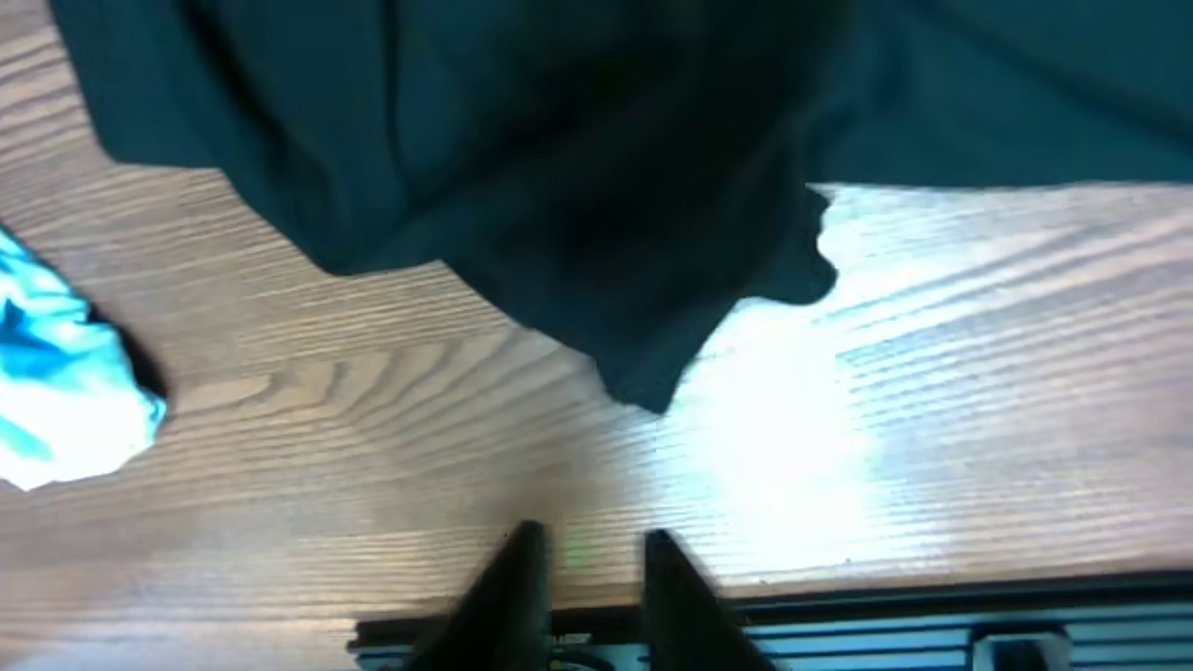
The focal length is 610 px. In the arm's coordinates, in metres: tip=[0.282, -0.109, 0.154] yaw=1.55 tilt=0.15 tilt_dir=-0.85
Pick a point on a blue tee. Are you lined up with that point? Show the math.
Blue tee: pixel (54, 381)
Where the gripper would land: (644, 206)
Offset right in the picture ≈ -0.264 m
Offset up in the picture ≈ -0.086 m
Picture right, in the arm's axes = (cos(yaw), sin(yaw)) = (cos(1.55), sin(1.55)) = (0.021, 1.000)
Picture up, in the arm's axes = (-sin(yaw), cos(yaw)) = (-1.000, 0.021)
Move = offset right * picture right + offset up * picture up = -0.264 * (0.021, 1.000) + (-0.086) * (-1.000, 0.021) = (0.080, -0.266) m
New position = tip + move = (0.282, -0.109) + (0.080, -0.266) = (0.362, -0.375) m
Length of the move = sqrt(0.080^2 + (-0.266)^2) = 0.278 m
Lined up (within 0.02 m)? 0.278 >= 0.02, so no
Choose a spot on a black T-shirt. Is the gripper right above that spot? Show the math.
Black T-shirt: pixel (558, 187)
Where the gripper would land: (644, 206)
Offset right in the picture ≈ -0.033 m
Offset up in the picture ≈ 0.006 m
Picture right, in the arm's axes = (cos(yaw), sin(yaw)) = (cos(1.55), sin(1.55)) = (0.021, 1.000)
Picture up, in the arm's axes = (-sin(yaw), cos(yaw)) = (-1.000, 0.021)
Move = offset right * picture right + offset up * picture up = -0.033 * (0.021, 1.000) + 0.006 * (-1.000, 0.021) = (-0.007, -0.033) m
New position = tip + move = (0.282, -0.109) + (-0.007, -0.033) = (0.275, -0.142) m
Length of the move = sqrt((-0.007)^2 + (-0.033)^2) = 0.034 m
Lined up (within 0.02 m)? 0.034 >= 0.02, so no
